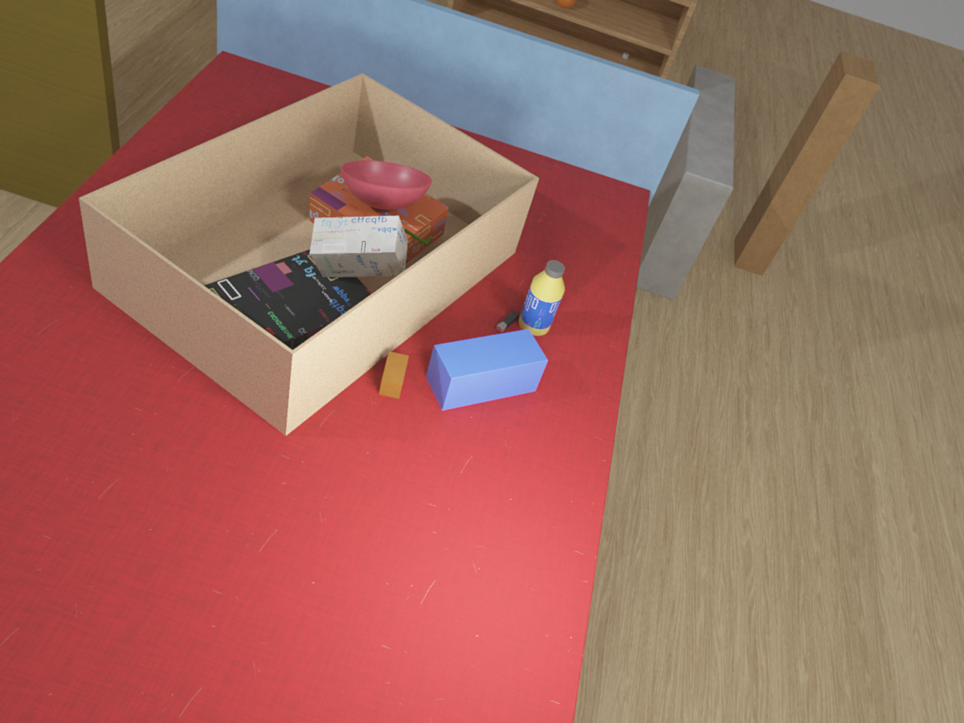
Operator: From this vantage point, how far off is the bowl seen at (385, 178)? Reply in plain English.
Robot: About 1.48 m.
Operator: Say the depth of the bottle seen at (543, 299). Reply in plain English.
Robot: Maybe 1.36 m.
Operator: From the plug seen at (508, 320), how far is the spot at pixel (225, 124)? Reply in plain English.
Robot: I'd say 0.71 m.
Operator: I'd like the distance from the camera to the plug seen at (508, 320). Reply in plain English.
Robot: Around 1.41 m.
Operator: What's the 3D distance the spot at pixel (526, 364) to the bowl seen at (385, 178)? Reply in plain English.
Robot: 0.46 m
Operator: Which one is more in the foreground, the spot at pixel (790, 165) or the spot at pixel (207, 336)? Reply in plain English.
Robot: It looks like the spot at pixel (207, 336) is nearer.
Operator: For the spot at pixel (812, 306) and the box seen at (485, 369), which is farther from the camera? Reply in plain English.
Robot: The spot at pixel (812, 306) lies farther out.
